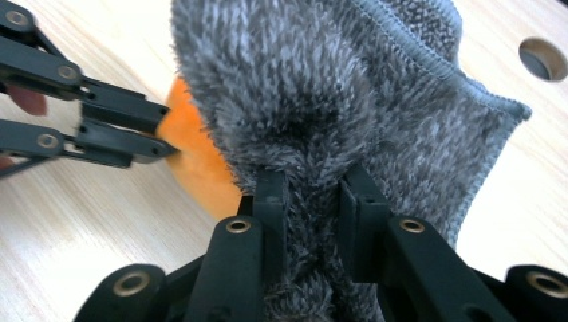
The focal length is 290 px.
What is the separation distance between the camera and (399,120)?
3.77 inches

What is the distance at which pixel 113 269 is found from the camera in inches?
6.73

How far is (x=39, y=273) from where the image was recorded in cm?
16.5

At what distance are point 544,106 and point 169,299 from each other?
13.16 inches

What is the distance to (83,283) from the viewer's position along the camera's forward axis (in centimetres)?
16.6

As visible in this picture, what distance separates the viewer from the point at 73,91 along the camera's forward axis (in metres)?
0.115

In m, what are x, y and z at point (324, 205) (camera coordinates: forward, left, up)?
(0.090, -0.013, -0.014)

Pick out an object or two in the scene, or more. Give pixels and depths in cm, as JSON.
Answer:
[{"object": "grey fuzzy cloth", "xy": [348, 94], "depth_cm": 8.2}]

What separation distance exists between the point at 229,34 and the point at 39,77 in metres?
0.084

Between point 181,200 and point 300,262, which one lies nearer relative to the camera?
point 300,262

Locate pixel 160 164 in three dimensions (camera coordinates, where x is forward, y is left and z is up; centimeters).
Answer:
(19.5, 8.3, -0.2)

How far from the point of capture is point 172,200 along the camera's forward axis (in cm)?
18.8

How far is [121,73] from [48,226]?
4.44 inches

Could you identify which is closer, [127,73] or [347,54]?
[347,54]

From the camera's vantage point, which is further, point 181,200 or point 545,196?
point 545,196

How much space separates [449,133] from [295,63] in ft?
0.189

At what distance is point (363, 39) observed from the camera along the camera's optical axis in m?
0.089

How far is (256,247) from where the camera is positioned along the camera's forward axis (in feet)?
0.203
